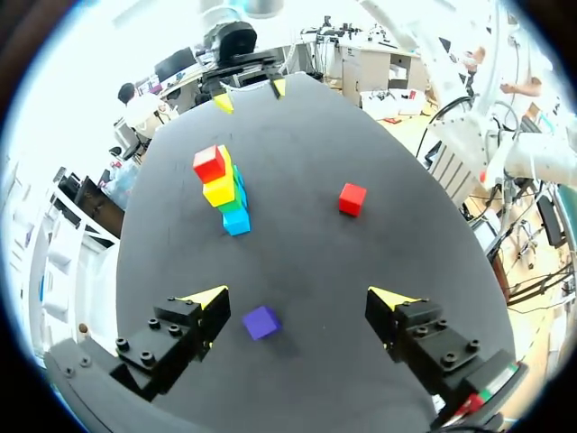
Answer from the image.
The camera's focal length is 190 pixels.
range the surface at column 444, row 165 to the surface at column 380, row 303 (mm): 643
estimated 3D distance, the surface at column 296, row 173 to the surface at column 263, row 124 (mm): 209
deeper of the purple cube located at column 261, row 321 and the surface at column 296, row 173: surface at column 296, row 173
